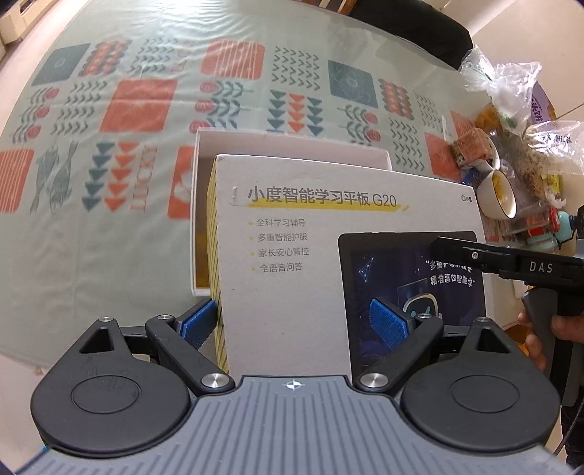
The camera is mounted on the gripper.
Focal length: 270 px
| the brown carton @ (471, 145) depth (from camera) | 45.8 centimetres |
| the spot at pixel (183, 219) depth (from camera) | 31.0 centimetres |
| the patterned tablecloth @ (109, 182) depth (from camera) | 28.5 centimetres |
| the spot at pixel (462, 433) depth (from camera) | 3.6 centimetres |
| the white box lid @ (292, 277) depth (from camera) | 13.7 centimetres |
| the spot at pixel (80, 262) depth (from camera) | 25.4 centimetres |
